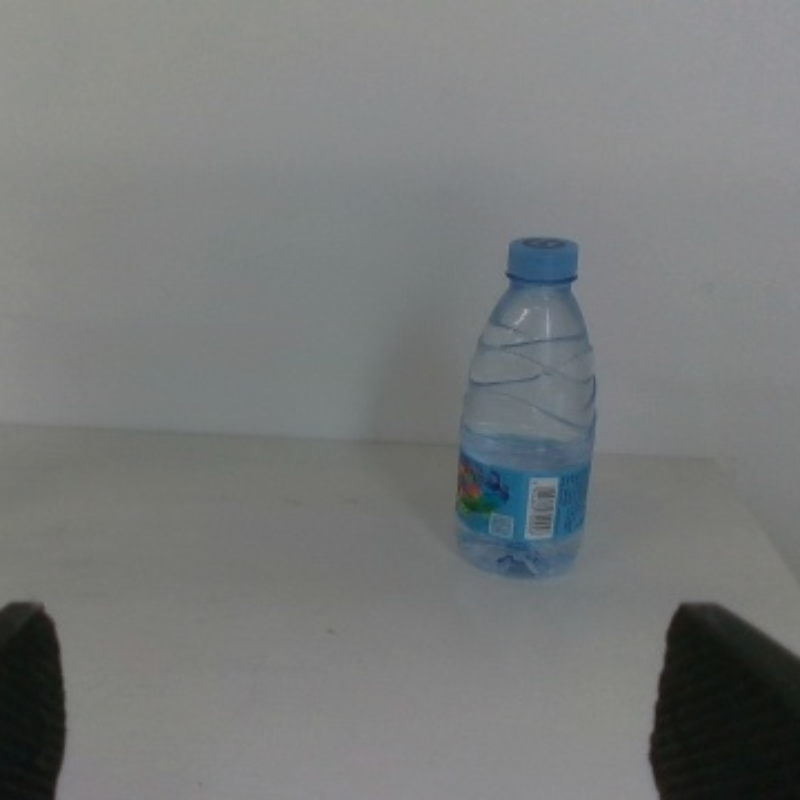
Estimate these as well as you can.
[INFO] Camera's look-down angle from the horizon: 20 deg
